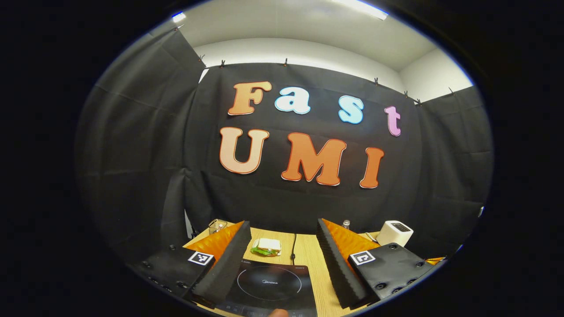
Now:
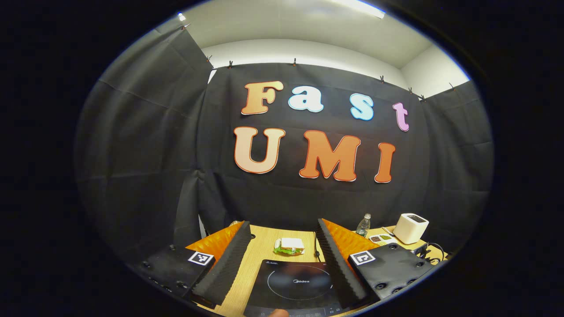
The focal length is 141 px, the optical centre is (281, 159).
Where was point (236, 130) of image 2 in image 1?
[222, 130]
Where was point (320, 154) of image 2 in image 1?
[303, 157]
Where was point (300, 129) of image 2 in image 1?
[285, 131]
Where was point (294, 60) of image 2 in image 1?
[285, 61]
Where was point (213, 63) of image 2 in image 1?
[206, 62]
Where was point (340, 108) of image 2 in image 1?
[328, 110]
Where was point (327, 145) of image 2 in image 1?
[310, 148]
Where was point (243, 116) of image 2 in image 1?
[229, 117]
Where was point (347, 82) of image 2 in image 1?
[338, 84]
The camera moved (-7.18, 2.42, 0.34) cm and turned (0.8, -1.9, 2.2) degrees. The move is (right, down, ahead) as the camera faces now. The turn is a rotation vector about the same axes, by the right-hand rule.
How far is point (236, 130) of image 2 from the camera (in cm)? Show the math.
In image 1: (222, 130)
Lens distortion: too large to triangulate
Depth ≈ 83.7 cm
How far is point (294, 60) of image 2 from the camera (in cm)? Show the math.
In image 1: (285, 61)
Lens distortion: too large to triangulate
Depth ≈ 86.8 cm
